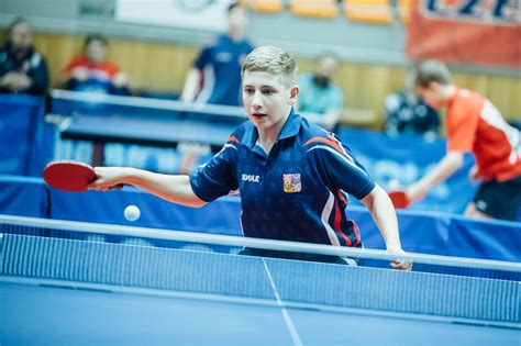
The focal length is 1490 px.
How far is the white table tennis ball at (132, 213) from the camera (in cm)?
738.5
